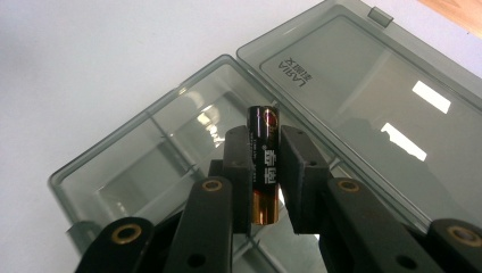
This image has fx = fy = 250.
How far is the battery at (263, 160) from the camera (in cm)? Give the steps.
Physical size ≈ 5.1 cm
Opposite edges: (263, 106), (263, 224)
Apparent size = 224 − 106 = 118 px
Distance = focal length × physical size ÷ apparent size = 250 × 5.1 ÷ 118 = 10.8 cm
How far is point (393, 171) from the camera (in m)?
0.172
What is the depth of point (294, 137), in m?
0.094
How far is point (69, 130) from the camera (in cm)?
19.0
